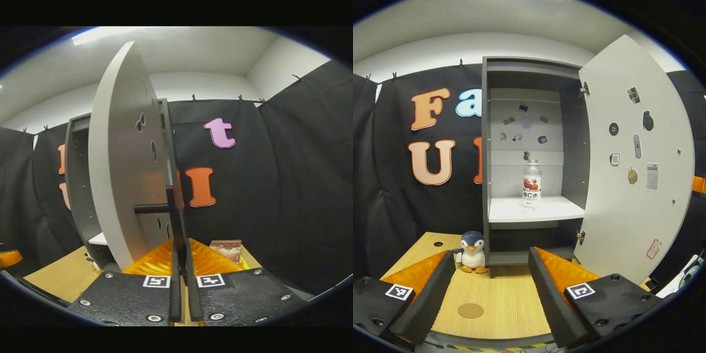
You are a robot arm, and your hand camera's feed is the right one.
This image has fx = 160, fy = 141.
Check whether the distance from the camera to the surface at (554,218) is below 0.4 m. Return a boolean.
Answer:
False
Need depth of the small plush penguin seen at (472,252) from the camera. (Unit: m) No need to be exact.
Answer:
0.59 m.
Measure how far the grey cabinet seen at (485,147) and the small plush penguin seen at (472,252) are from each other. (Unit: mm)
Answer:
496 mm.
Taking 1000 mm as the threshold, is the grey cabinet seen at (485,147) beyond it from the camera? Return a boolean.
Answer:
False
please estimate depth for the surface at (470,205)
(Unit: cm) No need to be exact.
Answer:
97 cm.
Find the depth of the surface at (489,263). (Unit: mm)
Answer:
529 mm.
